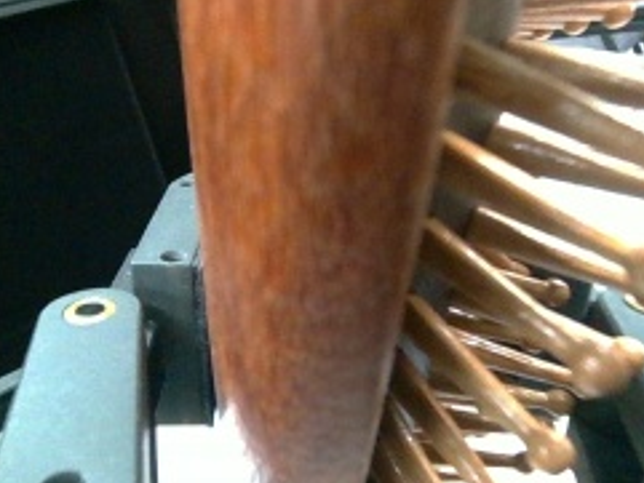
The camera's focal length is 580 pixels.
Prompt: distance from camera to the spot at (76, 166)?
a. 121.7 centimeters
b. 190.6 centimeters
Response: a. 121.7 centimeters

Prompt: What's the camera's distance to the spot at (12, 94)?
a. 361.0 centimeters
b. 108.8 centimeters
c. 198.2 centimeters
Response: b. 108.8 centimeters

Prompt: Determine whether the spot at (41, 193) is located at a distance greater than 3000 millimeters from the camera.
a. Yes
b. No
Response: b. No

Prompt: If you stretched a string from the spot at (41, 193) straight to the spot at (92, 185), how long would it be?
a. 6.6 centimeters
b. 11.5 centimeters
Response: b. 11.5 centimeters

